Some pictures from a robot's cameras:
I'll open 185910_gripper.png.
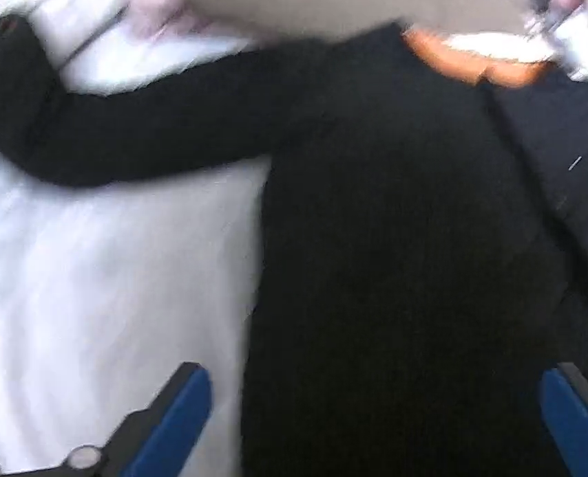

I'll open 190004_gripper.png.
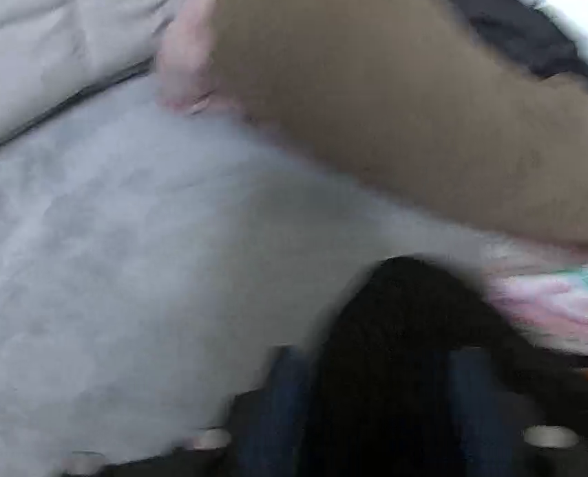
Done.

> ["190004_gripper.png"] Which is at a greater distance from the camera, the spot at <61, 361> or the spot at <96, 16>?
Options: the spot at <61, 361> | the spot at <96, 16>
the spot at <96, 16>
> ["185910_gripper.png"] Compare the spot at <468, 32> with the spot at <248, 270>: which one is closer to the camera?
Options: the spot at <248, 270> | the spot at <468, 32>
the spot at <248, 270>
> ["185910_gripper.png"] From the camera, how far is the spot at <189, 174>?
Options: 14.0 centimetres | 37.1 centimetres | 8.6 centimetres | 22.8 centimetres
37.1 centimetres
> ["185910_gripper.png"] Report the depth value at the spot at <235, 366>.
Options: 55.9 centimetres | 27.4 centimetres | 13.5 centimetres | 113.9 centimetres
27.4 centimetres
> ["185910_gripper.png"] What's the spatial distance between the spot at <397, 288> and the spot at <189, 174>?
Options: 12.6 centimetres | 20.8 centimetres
20.8 centimetres
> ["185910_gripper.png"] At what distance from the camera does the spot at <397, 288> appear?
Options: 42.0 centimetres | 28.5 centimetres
28.5 centimetres
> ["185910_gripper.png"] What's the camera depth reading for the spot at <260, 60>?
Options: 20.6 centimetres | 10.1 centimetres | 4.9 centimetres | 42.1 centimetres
42.1 centimetres
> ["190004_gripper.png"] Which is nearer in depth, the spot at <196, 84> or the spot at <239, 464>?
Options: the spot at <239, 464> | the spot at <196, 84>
the spot at <239, 464>
